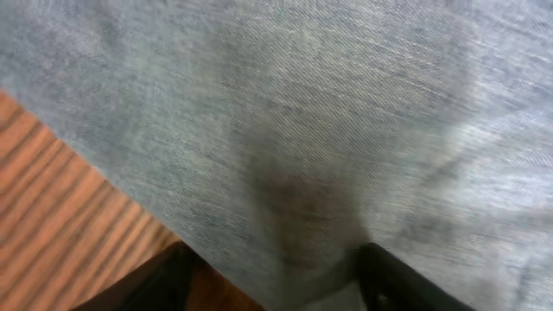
Ranking point (170, 273) and point (491, 185) by depth, the farther comes out as point (491, 185).
The distance between the lens and point (392, 218) is 10.0 centimetres.
Between point (402, 275) and point (210, 103), the greater distance from the camera belongs to point (210, 103).
From point (491, 185) to point (402, 275) it is 6.1 centimetres.
The range from the camera to point (485, 129) is 10.1 centimetres.
The z-distance from the camera to point (535, 160) is 10.1 centimetres.
